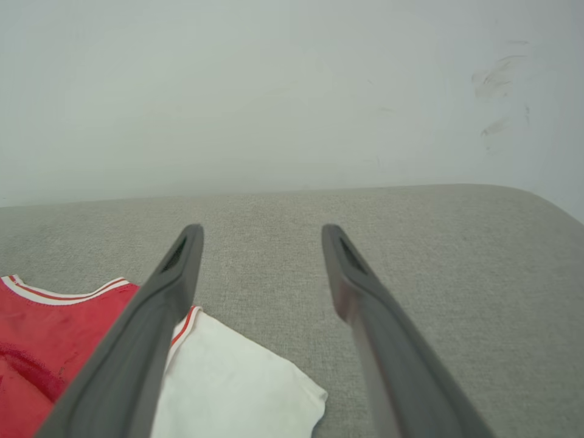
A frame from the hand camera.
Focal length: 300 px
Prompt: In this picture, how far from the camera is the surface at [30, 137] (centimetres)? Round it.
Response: 58 cm, roughly.

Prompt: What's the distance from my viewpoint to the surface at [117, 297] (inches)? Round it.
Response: About 10 in.

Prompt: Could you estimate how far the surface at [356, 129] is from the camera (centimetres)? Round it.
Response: It's roughly 58 cm from the lens.

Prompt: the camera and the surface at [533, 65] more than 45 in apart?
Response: no

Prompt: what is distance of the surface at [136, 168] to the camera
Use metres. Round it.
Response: It's 0.62 m away.

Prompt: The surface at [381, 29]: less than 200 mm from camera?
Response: no

